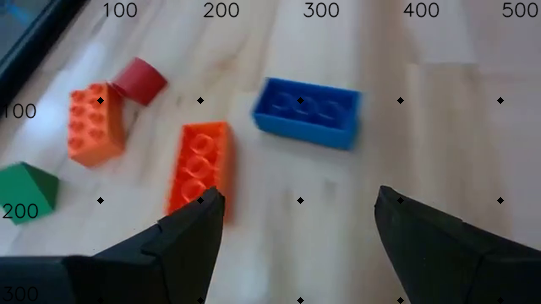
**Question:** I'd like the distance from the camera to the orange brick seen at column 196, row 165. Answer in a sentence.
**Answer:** The orange brick seen at column 196, row 165 sits about 0.169 m away.

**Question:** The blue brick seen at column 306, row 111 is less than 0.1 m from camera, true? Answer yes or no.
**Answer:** no

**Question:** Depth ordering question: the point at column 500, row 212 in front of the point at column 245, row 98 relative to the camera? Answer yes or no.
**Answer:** yes

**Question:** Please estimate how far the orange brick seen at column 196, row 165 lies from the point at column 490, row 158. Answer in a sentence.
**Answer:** It's about 0.176 m.

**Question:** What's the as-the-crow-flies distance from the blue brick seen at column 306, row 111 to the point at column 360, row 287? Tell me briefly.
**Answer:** Somewhere around 0.104 m.

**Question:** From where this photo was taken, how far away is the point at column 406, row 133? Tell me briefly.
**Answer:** Close to 0.176 m.

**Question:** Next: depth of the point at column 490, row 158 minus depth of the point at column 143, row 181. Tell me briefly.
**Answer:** About -0.036 m.

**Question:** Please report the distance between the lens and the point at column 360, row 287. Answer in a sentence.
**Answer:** That's 0.141 m.

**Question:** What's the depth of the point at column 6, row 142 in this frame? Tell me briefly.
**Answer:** Estimated at 0.240 m.

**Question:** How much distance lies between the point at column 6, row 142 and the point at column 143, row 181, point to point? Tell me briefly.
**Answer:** Around 0.153 m, point to point.

